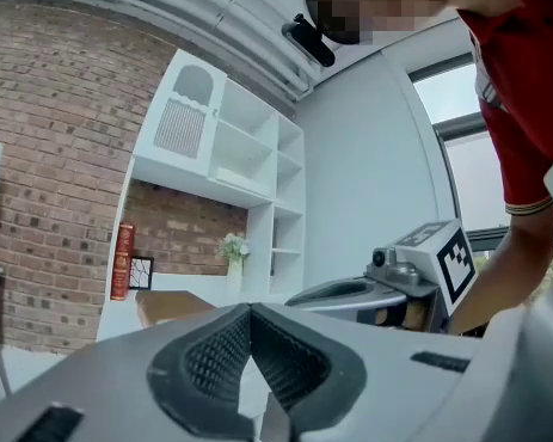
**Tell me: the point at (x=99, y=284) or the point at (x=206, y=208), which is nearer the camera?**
The point at (x=99, y=284) is in front.

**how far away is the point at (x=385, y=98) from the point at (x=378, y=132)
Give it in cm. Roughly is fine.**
It comes to 31 cm.

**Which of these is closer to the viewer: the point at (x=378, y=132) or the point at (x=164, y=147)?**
Going with the point at (x=164, y=147).

